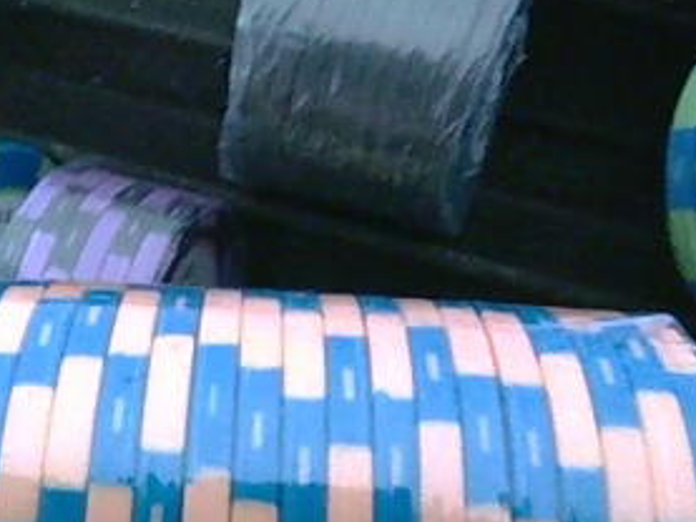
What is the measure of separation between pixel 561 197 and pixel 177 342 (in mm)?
92

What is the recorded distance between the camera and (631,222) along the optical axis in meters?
0.16

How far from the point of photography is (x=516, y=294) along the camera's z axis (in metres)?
0.14

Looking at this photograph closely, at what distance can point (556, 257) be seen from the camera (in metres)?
0.15

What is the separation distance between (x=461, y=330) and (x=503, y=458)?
0.043 feet

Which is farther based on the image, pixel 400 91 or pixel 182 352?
pixel 400 91

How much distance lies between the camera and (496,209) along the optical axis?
0.16 metres

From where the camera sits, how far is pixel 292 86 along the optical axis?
12.7cm

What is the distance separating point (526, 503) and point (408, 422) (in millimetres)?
10

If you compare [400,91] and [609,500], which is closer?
[609,500]

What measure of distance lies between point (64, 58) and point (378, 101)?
70 millimetres

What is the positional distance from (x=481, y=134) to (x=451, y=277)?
2.2 cm

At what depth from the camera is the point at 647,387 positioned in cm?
8.4

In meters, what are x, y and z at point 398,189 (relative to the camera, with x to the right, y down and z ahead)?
(0.006, -0.010, 0.132)

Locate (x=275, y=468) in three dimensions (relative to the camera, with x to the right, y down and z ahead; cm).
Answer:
(-0.6, 1.5, 7.5)

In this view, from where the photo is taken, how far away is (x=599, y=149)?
159 mm

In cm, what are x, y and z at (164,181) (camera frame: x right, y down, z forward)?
(-2.7, -1.2, 14.4)

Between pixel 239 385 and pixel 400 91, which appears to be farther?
pixel 400 91

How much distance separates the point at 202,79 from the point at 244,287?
4.0cm

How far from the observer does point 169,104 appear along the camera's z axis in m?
0.17

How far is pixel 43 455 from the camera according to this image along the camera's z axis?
7.3 centimetres
